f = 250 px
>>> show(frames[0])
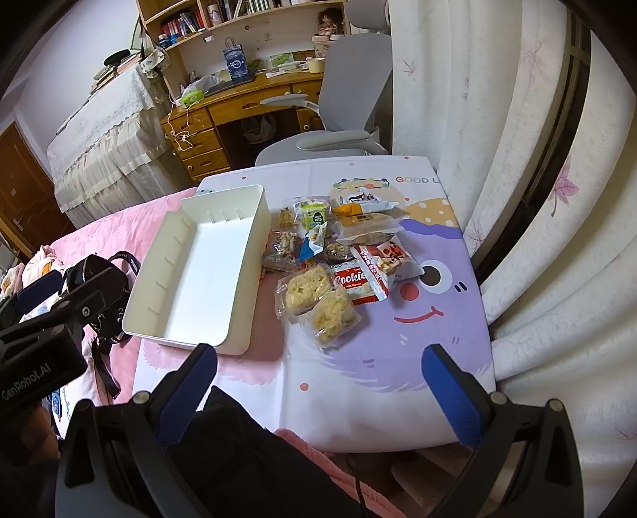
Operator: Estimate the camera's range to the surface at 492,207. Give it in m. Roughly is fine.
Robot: 0.30 m.
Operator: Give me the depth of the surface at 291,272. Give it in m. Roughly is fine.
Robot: 0.41 m.
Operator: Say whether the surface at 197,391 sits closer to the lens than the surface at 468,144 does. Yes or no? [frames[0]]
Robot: Yes.
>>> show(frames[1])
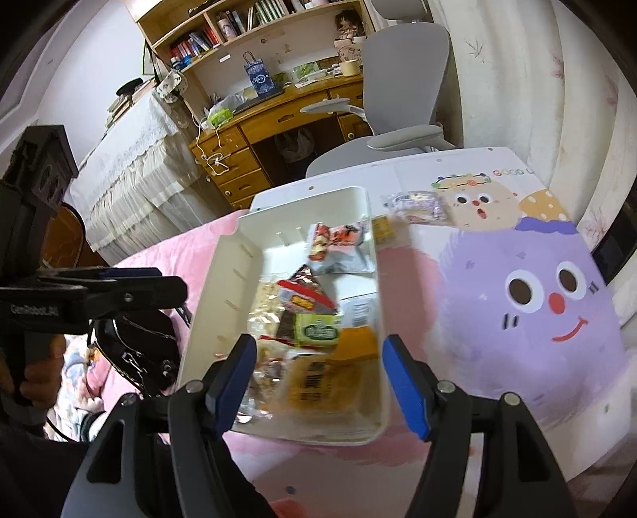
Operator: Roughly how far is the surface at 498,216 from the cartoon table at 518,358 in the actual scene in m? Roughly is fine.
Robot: 0.24 m.
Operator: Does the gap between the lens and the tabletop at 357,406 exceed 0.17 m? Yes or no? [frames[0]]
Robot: Yes.
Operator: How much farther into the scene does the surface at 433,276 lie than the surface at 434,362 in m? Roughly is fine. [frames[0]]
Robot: 0.30 m.
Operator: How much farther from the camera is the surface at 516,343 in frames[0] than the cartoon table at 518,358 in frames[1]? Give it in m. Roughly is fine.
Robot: 0.04 m.
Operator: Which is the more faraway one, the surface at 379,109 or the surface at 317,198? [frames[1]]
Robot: The surface at 379,109.
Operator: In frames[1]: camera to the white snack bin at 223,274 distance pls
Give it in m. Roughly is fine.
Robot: 0.37 m.
